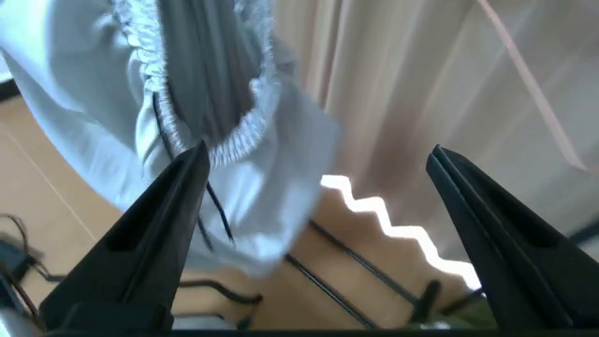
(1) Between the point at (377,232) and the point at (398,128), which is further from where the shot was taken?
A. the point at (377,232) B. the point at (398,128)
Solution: A.
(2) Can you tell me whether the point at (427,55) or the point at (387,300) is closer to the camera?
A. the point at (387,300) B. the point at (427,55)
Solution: B.
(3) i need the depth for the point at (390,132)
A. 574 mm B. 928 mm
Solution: B.
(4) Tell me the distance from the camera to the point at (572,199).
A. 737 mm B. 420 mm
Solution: A.
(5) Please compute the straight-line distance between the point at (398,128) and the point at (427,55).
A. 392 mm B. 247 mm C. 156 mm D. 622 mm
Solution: B.
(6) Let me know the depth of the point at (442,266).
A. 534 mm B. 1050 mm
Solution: B.
